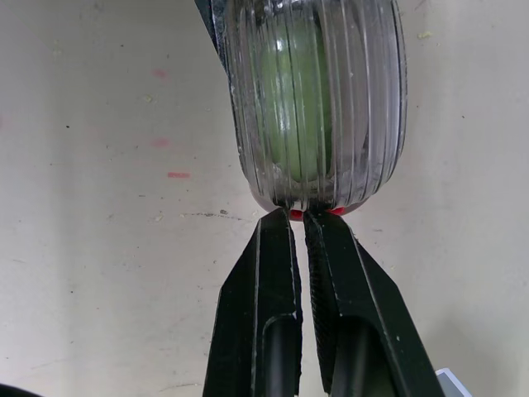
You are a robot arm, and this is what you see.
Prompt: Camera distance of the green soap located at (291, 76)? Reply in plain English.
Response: The distance from the camera to the green soap located at (291, 76) is 76 millimeters.

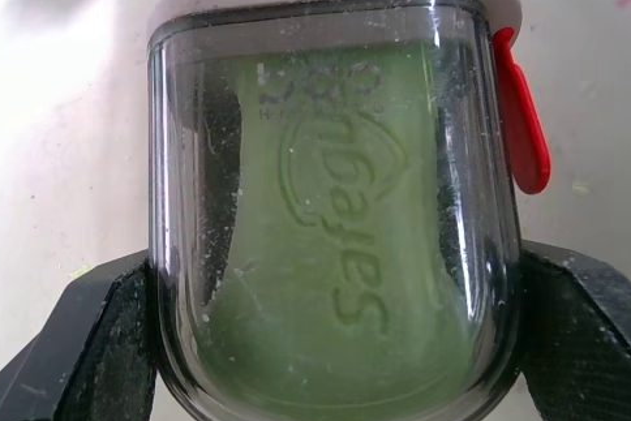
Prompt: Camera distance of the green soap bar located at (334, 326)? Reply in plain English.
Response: The distance from the camera to the green soap bar located at (334, 326) is 81 millimeters.

